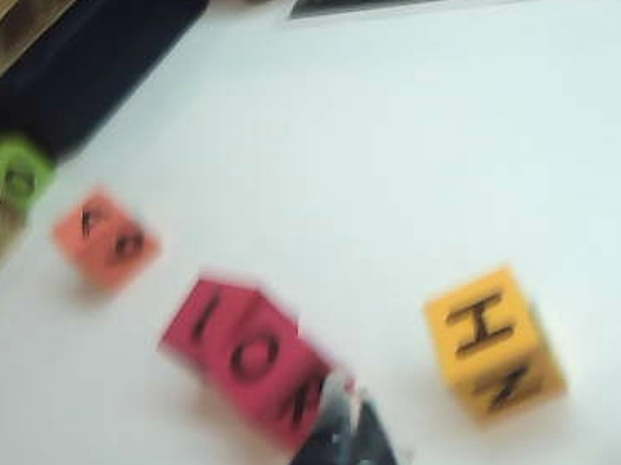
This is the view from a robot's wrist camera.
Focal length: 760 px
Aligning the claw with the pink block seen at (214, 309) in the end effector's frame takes 12.1 cm to the left and 25.1 cm down.
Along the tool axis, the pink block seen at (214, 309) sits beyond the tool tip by 26.4 cm.
